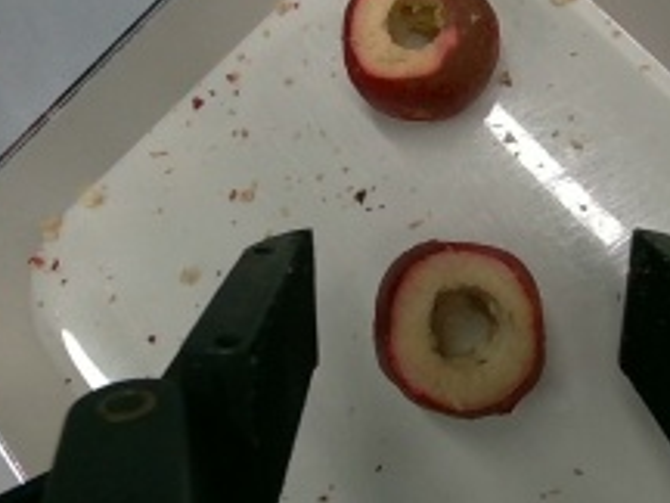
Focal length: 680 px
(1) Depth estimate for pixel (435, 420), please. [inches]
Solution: 5.0 in from the camera.
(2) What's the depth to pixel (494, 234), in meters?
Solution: Around 0.126 m.
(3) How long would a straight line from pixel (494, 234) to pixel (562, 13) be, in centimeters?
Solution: Close to 4.5 cm.
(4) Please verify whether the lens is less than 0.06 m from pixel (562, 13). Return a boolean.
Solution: False
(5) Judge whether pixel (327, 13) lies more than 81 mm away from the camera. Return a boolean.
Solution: True
